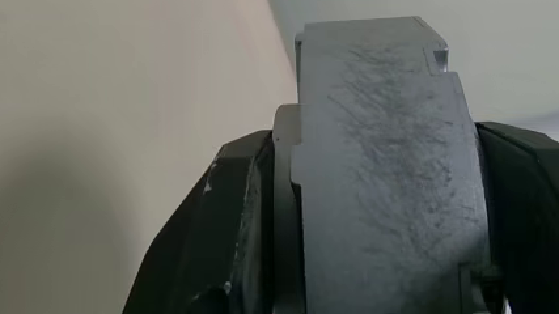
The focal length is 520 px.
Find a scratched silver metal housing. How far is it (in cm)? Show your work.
Position in the image: (385, 164)
Endpoints: (303, 206), (483, 188)
Span in the image = sqrt((483 - 303)**2 + (206 - 188)**2) = 181 px
Real span ~ 2.8 cm
Depth = focal length * real span / span in the image = 520 * 2.8 / 181 = 8.0 cm
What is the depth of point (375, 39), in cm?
10.1
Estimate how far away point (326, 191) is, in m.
0.08
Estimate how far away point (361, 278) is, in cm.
7.3
